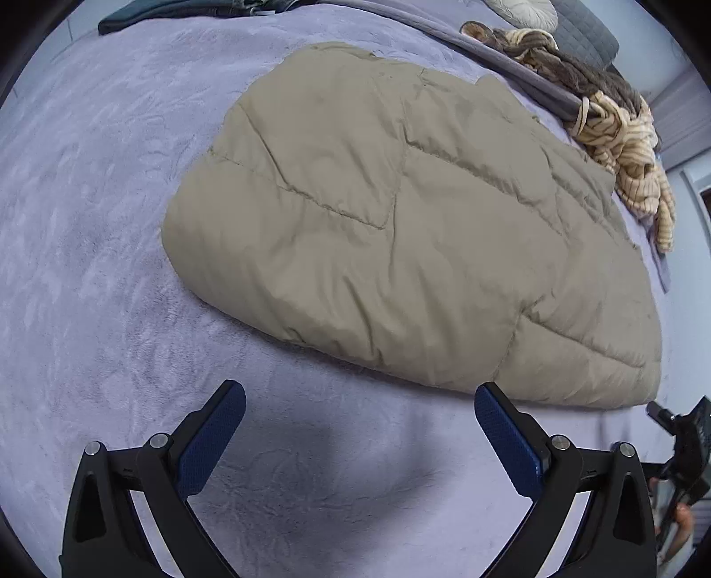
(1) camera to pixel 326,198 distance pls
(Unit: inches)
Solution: Pixel 326,198 lies at roughly 5.2 inches from the camera.
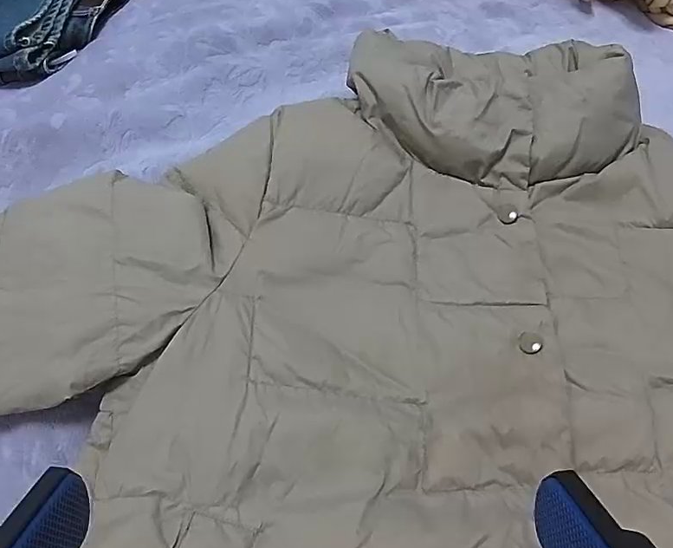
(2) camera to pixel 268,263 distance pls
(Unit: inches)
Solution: Pixel 268,263 lies at roughly 13.5 inches from the camera.
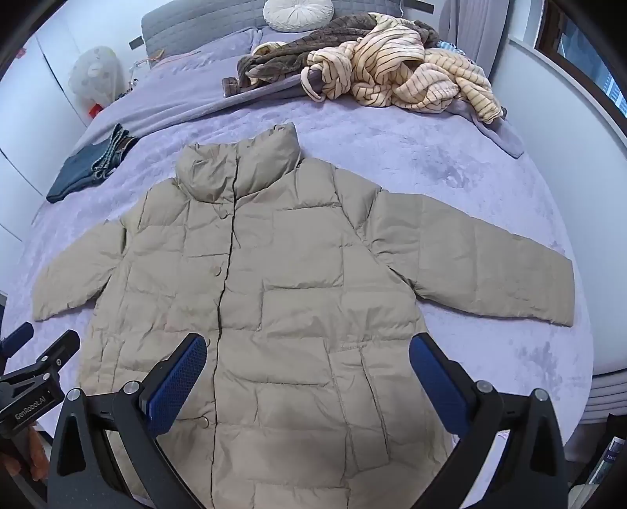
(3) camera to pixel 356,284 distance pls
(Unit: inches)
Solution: Pixel 356,284 lies at roughly 11.3 inches from the camera.
